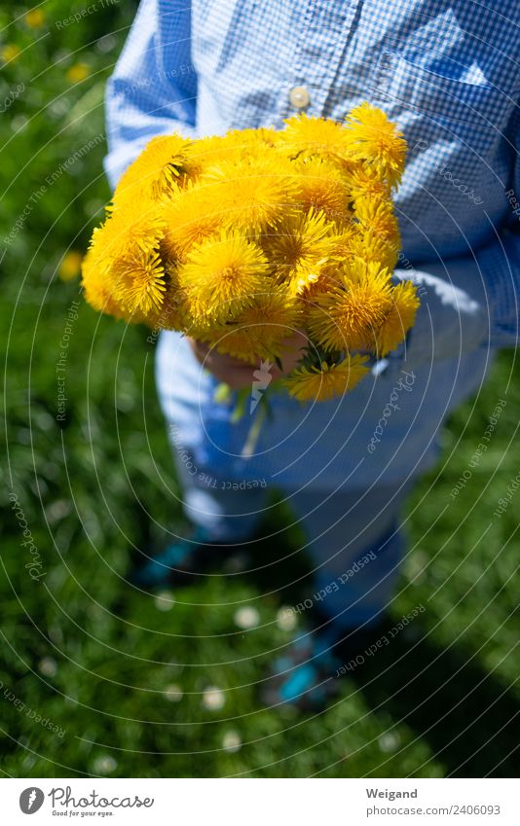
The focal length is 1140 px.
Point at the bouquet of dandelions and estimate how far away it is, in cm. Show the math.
Position in the image: (264, 246)
Edges: (94, 237), (395, 252)
Size in the image = √((395 − 94)² + (252 − 237)²) = 301 px
Real size ≈ 15.3 cm
Distance = focal length × real size ÷ size in the image = 1140 × 15.3 ÷ 301 = 57.9 cm
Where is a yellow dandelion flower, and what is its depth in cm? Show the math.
Position in the image: (222, 276)
Edges: (192, 315), (252, 242)
Size in the image = √((252 − 192)² + (315 − 242)²) = 94 px
Real size ≈ 4.6 cm
Distance = focal length × real size ÷ size in the image = 1140 × 4.6 ÷ 94 = 55.8 cm
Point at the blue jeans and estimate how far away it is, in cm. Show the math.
Position in the image: (326, 527)
Edges: (178, 477), (398, 572)
Size in the image = √((398 − 178)² + (572 − 477)²) = 240 px
Real size ≈ 19.9 cm
Distance = focal length × real size ÷ size in the image = 1140 × 19.9 ÷ 240 = 94.5 cm
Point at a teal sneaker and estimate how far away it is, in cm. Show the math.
Position in the image: (189, 560)
Edges: (130, 574), (244, 548)
Size in the image = √((244 − 130)² + (574 − 548)²) = 117 px
Real size ≈ 10.7 cm
Distance = focal length × real size ÷ size in the image = 1140 × 10.7 ÷ 117 = 104.3 cm
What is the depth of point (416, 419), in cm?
81.8
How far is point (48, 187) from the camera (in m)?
1.119
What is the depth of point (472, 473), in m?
1.124
